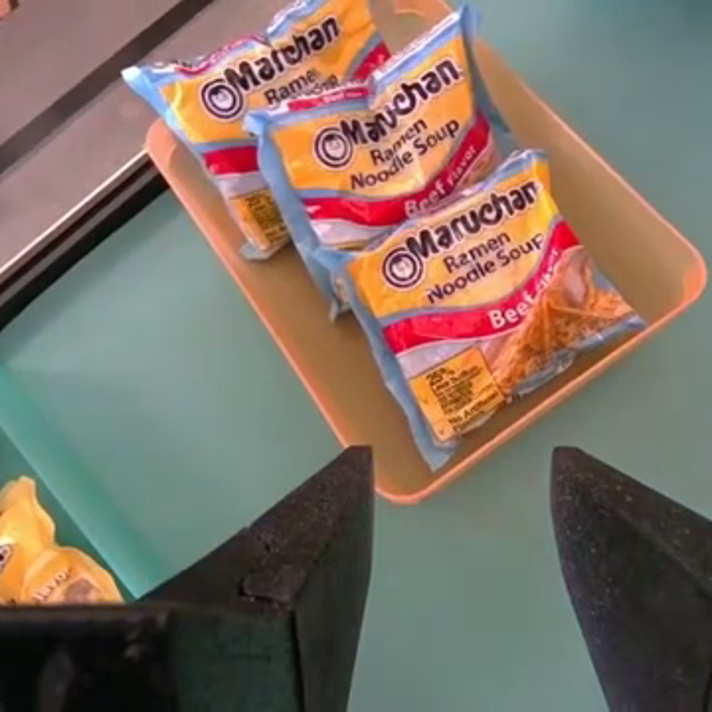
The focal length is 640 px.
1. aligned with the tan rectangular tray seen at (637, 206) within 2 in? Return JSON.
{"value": false}
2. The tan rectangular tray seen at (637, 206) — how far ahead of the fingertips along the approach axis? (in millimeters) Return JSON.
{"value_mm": 220}
